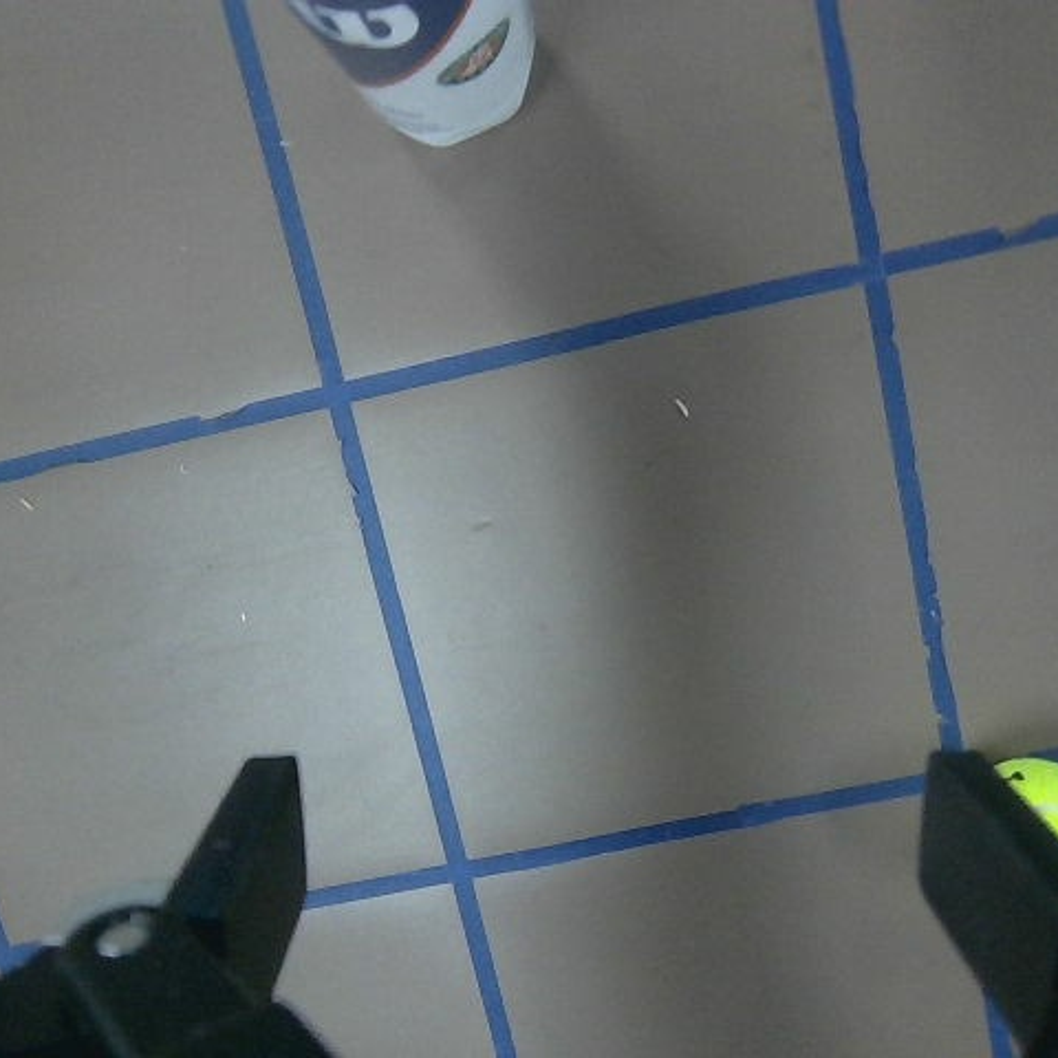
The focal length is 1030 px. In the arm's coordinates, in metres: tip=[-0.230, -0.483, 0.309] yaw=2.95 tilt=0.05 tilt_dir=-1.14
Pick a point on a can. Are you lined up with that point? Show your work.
Can: pixel (441, 67)
Where the gripper would land: (599, 500)
Gap right in the image ≈ -0.051 m
Gap up in the image ≈ 0.156 m
Image right, in the arm's axes = (cos(yaw), sin(yaw)) = (cos(2.95), sin(2.95)) = (-0.982, 0.190)
Image up, in the arm's axes = (-sin(yaw), cos(yaw)) = (-0.190, -0.982)
Move = gap right × image right + gap up × image up = -0.051 × (-0.982, 0.190) + 0.156 × (-0.190, -0.982) = (0.020, -0.163) m
Target = tip + move = (-0.230, -0.483) + (0.020, -0.163) = (-0.210, -0.646) m
Distance to move = √(0.020² + (-0.163)²) = 0.164 m
Lined up (within 0.02 m)? 0.164 ≥ 0.02, so no
